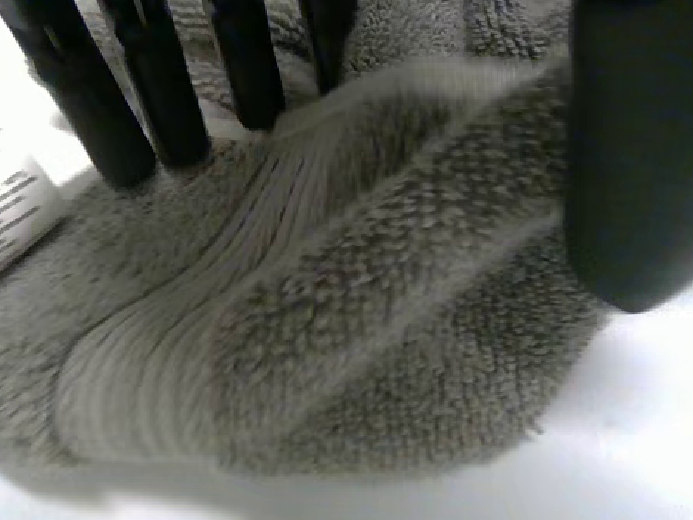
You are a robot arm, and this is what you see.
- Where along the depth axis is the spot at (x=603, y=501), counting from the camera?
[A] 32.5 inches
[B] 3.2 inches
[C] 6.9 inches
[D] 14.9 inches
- [C]
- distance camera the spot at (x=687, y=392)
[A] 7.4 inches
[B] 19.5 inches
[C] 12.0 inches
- [A]
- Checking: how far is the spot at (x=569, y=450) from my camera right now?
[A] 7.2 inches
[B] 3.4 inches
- [A]
